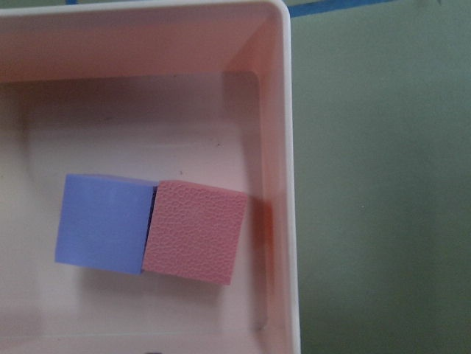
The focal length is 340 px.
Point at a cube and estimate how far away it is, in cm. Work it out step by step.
Location: (104, 226)
Endpoints: (98, 269), (112, 176)
Size in pixels = √((112 − 98)² + (269 − 176)²) = 94 px
True size ≈ 6.4 cm
Depth = focal length × true size / size in pixels = 340 × 6.4 / 94 = 23.1 cm
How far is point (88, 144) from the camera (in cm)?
29.2
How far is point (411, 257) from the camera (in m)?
0.292
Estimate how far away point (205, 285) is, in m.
0.291
